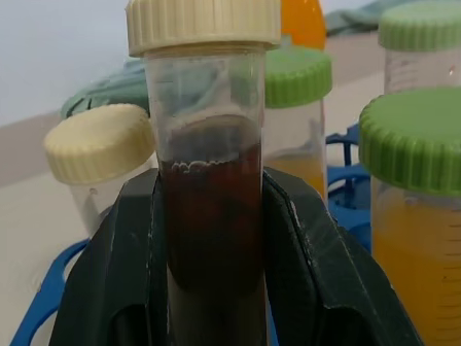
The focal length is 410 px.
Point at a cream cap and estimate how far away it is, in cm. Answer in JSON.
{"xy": [203, 15], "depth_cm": 7.1}
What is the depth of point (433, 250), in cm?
9.8
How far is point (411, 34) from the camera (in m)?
0.155
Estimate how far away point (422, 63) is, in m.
0.161
